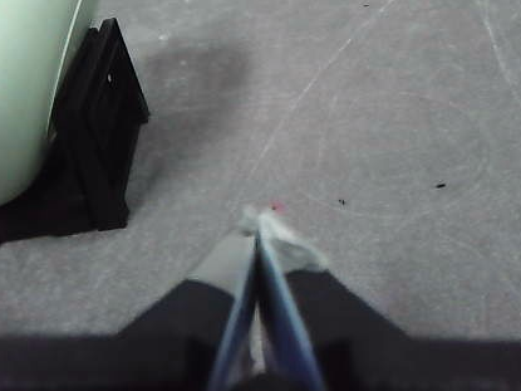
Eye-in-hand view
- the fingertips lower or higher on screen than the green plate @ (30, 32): lower
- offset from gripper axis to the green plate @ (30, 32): left by 93mm, then up by 21mm
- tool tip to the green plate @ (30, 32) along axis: 115mm
